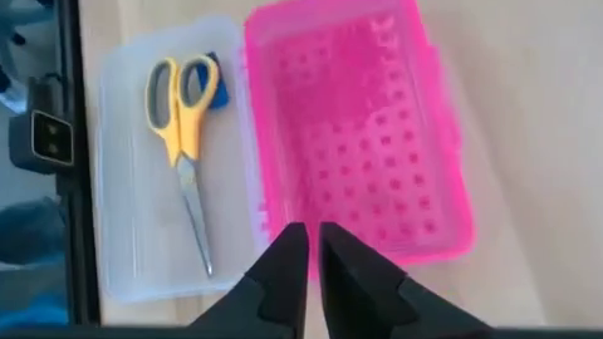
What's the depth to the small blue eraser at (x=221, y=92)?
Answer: About 0.345 meters.
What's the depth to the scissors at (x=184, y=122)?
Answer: About 0.338 meters.
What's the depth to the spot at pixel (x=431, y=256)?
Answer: About 0.289 meters.
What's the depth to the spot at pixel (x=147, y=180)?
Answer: About 0.347 meters.
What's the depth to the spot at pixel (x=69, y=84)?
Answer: About 0.383 meters.
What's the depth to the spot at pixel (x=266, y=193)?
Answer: About 0.322 meters.
